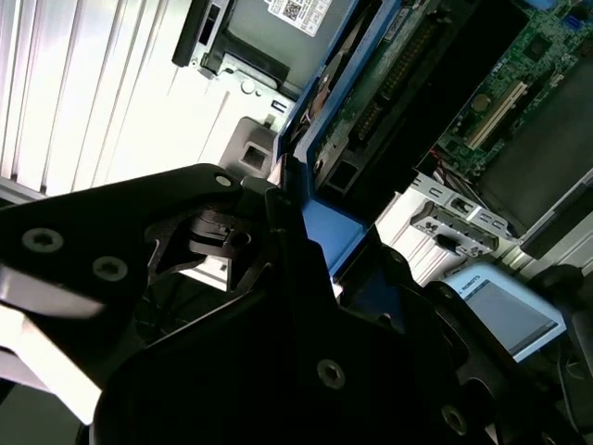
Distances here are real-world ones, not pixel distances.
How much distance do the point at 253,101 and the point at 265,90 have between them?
0.040 feet

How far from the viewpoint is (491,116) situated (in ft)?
1.366

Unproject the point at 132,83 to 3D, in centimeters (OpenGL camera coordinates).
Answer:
(-19.6, 16.4, -43.6)

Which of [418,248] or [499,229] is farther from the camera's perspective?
[418,248]

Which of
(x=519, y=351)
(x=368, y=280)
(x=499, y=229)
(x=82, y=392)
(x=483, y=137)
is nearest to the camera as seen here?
(x=82, y=392)

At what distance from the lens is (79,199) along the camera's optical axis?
0.259ft

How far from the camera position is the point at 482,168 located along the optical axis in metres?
0.456

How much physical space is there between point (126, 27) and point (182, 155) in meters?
0.156

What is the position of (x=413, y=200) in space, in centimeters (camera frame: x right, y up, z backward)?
(16.3, 2.7, -50.7)

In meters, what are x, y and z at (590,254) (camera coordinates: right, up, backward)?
(0.439, -0.051, -0.539)

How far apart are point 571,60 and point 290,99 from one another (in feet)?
1.098

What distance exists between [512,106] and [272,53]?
0.295m

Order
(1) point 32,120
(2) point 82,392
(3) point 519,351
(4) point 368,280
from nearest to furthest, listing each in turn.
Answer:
(2) point 82,392
(4) point 368,280
(1) point 32,120
(3) point 519,351

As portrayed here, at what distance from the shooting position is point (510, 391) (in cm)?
9.5

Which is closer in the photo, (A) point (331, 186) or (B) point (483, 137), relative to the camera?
(A) point (331, 186)

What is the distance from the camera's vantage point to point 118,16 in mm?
400

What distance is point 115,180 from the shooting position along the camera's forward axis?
1.651 feet

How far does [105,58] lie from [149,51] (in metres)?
0.055

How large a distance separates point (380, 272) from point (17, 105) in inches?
20.82

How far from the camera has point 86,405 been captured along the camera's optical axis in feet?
0.210

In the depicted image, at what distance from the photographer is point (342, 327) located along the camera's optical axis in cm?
7.9

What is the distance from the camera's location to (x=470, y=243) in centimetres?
38.0
